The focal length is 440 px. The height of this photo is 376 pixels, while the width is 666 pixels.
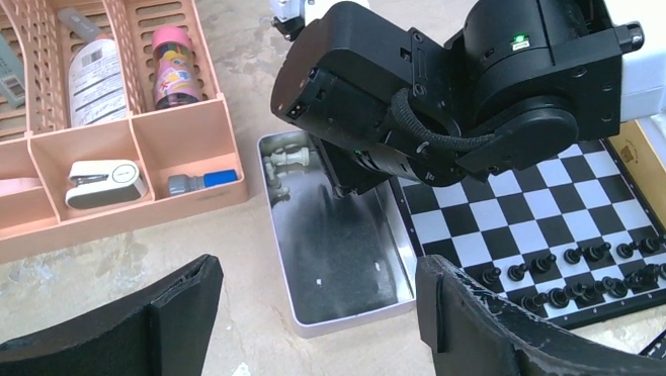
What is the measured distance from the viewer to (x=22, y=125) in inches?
18.62

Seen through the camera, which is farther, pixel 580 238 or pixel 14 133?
pixel 14 133

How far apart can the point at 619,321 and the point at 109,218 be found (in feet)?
1.611

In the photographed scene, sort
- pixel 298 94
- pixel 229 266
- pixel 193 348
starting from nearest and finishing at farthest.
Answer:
pixel 193 348, pixel 298 94, pixel 229 266

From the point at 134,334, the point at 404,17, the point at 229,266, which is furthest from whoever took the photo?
the point at 404,17

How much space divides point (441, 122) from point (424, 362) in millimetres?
250

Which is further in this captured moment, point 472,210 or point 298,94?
point 472,210

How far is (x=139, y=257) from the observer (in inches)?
16.26

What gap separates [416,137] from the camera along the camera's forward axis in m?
0.234

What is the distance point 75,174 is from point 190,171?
0.342 feet

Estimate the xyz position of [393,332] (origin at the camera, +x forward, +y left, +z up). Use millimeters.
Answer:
(394, -55, -132)

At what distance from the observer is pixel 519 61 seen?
0.190 meters

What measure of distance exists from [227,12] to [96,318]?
56.6 centimetres

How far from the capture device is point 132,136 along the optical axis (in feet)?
1.305

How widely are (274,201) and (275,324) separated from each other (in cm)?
12.3

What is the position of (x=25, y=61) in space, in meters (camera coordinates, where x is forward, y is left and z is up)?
(0.411, 0.286, 0.118)

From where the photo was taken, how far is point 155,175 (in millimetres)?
423

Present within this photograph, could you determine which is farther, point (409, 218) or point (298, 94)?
point (409, 218)

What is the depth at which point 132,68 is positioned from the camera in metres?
0.472

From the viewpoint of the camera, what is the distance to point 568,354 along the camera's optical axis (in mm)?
67

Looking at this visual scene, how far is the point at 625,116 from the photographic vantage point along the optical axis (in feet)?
0.648

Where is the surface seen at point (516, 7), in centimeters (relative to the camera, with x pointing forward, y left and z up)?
(20.3, -8.7, 8.6)

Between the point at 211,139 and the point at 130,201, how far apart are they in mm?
95
